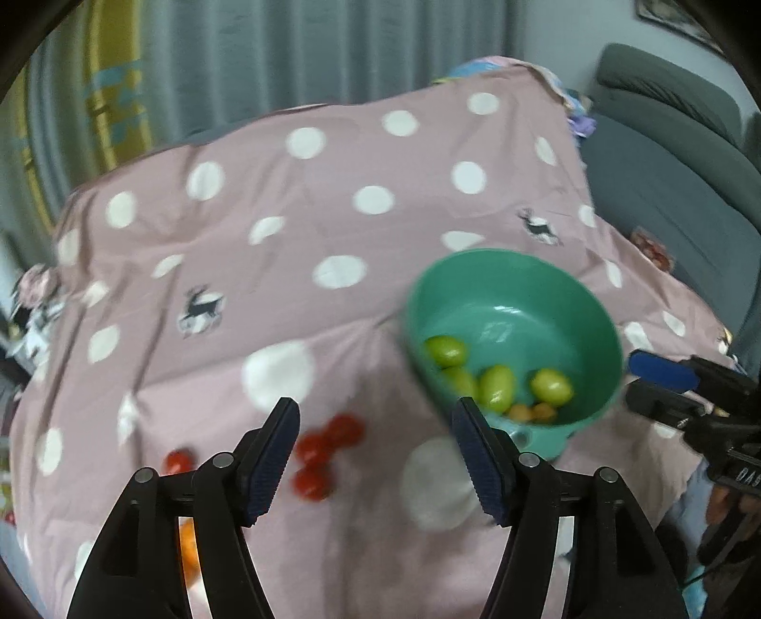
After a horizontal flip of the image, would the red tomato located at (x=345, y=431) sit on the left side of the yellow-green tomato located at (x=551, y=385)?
No.

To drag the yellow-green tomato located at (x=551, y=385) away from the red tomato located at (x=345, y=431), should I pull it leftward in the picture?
No.

